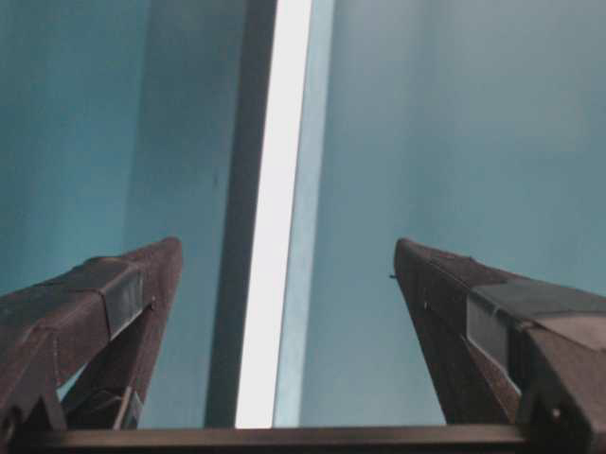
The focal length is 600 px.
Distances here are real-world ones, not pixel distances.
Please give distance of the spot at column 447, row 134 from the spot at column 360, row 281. About 93 millimeters apart.
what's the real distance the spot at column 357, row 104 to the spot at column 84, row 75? Just about 143 millimeters.
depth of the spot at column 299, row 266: Somewhere near 311 millimeters.
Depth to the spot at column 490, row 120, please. The spot at column 490, row 120 sits about 327 millimeters away.
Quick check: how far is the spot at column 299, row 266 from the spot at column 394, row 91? It's about 107 millimeters.
